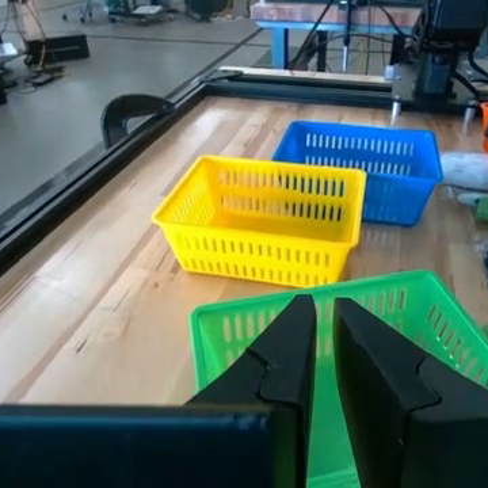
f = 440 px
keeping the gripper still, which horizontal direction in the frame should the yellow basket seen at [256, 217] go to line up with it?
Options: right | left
right
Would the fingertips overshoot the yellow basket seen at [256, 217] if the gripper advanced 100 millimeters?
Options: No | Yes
No
